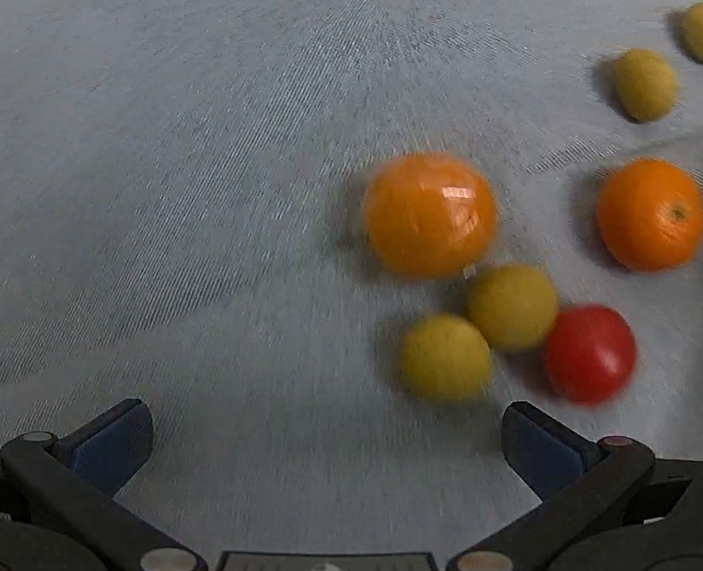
Along the camera's viewing axis, the spot at [497, 90] is seven inches out.
Along the camera's viewing axis, the spot at [527, 297] is five inches out.
Along the camera's viewing axis, the spot at [456, 72] is seven inches out.
Along the camera's viewing axis, the spot at [691, 312] is six inches out.
Along the camera's viewing axis, the spot at [514, 385] is six inches out.
Along the camera's viewing axis, the spot at [54, 132] is six inches out.
